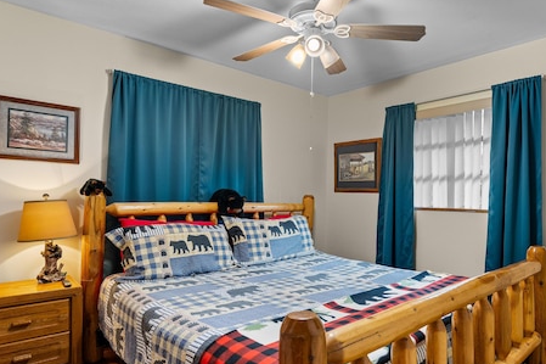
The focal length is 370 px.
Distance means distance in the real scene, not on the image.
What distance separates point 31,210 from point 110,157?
2.25ft

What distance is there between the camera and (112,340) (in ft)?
7.30

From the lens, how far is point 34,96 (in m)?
2.64

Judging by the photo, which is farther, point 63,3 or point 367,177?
point 367,177

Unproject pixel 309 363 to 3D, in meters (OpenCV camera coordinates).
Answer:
(0.09, 0.43, 0.84)

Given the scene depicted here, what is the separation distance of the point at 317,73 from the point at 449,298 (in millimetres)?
2785

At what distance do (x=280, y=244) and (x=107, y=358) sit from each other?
1476mm

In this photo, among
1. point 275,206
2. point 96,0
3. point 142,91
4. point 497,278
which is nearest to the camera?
point 497,278

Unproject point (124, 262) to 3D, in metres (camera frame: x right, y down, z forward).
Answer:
(-0.96, 0.53, 2.46)

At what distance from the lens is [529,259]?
2.06 m

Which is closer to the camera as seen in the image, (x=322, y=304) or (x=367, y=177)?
(x=322, y=304)

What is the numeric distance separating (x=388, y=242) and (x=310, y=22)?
225cm

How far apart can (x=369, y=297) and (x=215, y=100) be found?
2.28 m

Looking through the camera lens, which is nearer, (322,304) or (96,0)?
(322,304)

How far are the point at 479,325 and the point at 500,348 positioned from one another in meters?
0.32

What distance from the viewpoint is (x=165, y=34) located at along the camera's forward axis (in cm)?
292

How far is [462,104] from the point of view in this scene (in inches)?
124

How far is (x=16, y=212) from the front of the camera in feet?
8.31

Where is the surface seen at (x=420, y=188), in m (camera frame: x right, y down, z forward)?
(1.42, 0.06, 3.45)

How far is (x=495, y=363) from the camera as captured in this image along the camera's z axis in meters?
1.68

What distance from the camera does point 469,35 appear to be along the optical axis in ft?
8.81

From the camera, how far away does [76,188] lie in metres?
2.76

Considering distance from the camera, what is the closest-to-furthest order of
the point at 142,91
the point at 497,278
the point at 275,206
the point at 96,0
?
1. the point at 497,278
2. the point at 96,0
3. the point at 142,91
4. the point at 275,206
